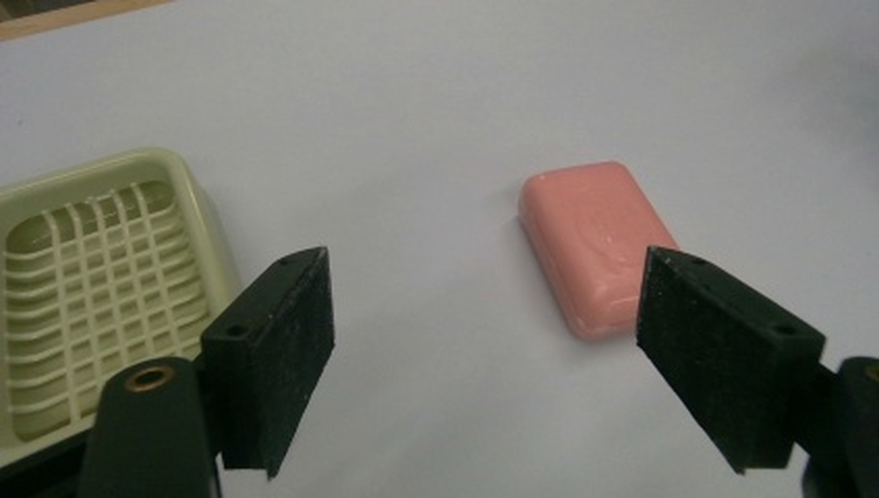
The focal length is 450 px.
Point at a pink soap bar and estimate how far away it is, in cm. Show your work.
Position in the image: (593, 225)
Edge pixels: (543, 270), (659, 219)
Size in the image = sqrt((659 - 543)^2 + (270 - 219)^2) = 127 px
Real size: about 5.4 cm
Distance from the camera = focal length * real size / size in the image = 450 * 5.4 / 127 = 19.1 cm
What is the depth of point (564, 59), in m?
0.31
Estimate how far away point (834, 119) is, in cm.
28.3
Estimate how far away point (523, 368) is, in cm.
18.4
